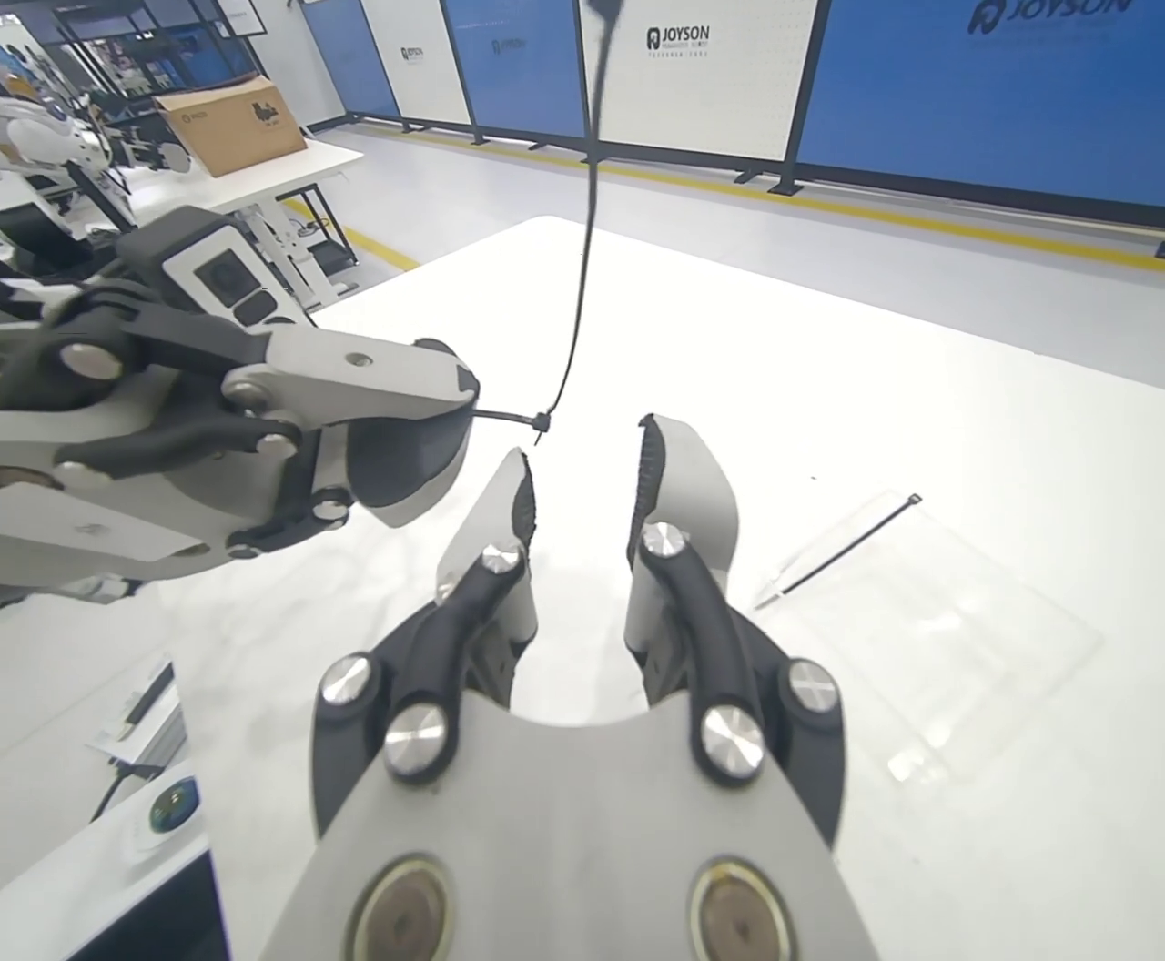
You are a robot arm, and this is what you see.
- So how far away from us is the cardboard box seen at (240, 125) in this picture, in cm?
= 118.4
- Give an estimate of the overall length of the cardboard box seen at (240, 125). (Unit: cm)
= 30.1
